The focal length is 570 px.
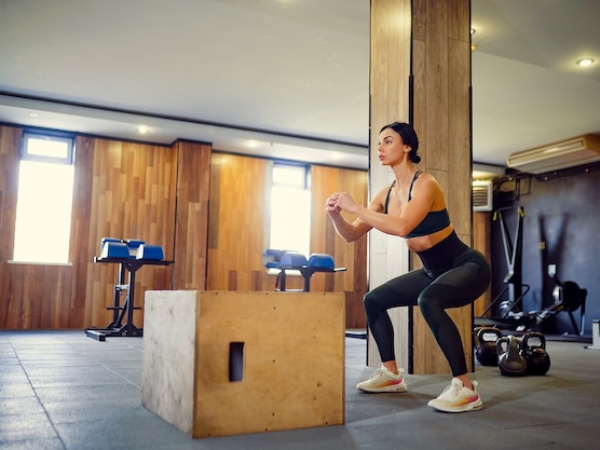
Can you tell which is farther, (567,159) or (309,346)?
(567,159)

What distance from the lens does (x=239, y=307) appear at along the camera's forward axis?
6.44ft

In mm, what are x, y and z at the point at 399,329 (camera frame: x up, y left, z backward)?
(-697, -665, -3788)

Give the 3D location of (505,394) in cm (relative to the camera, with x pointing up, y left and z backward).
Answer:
(-87, -105, -290)

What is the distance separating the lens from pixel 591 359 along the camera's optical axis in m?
5.11

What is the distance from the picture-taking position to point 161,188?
9085 mm

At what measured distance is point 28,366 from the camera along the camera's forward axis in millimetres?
3698

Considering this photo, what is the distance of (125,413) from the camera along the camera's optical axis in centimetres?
223

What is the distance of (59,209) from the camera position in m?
8.55

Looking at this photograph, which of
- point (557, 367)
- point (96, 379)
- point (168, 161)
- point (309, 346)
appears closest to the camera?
point (309, 346)

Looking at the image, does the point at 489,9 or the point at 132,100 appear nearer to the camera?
the point at 489,9

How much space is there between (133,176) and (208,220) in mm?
1344

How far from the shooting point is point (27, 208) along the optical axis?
8.37 metres

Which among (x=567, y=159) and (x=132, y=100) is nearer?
(x=132, y=100)

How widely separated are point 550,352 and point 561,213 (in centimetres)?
470

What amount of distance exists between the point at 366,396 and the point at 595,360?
10.7 feet

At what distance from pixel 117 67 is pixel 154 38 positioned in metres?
0.99

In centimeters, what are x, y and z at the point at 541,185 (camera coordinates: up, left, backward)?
(73, -442, -1035)

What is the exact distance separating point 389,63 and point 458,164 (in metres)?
0.89

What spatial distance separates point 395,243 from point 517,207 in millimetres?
7798

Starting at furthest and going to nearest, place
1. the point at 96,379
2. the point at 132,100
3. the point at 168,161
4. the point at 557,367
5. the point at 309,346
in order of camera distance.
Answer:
the point at 168,161
the point at 132,100
the point at 557,367
the point at 96,379
the point at 309,346

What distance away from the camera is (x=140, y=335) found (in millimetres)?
6700

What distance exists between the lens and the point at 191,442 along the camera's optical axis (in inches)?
70.3
